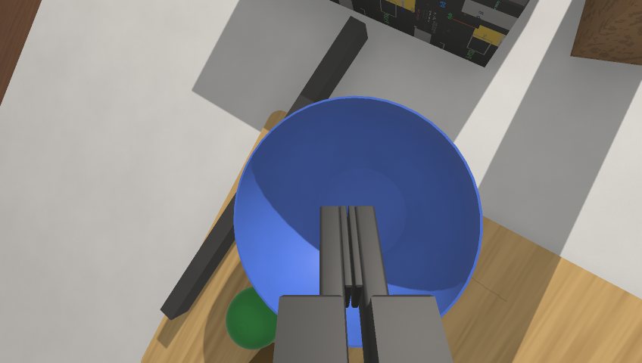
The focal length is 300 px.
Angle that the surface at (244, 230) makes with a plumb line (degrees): 5
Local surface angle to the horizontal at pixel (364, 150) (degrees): 48
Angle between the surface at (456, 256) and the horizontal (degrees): 73
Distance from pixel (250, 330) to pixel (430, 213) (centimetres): 14.1
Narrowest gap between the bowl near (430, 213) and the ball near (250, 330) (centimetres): 2.6
